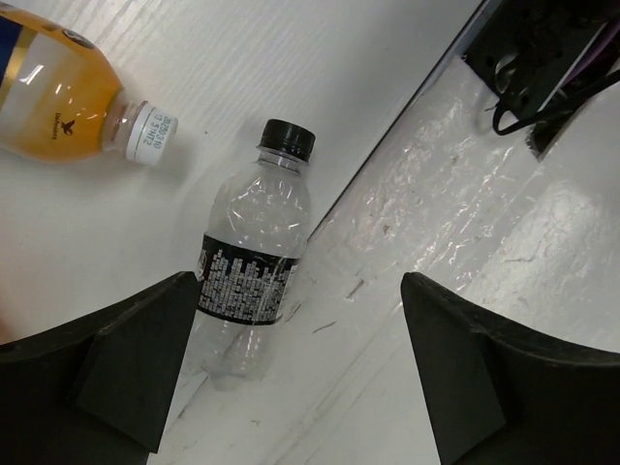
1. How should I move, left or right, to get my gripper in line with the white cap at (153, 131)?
left
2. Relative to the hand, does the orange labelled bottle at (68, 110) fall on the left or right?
left
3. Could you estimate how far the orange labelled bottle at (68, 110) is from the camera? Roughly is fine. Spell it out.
sixteen centimetres
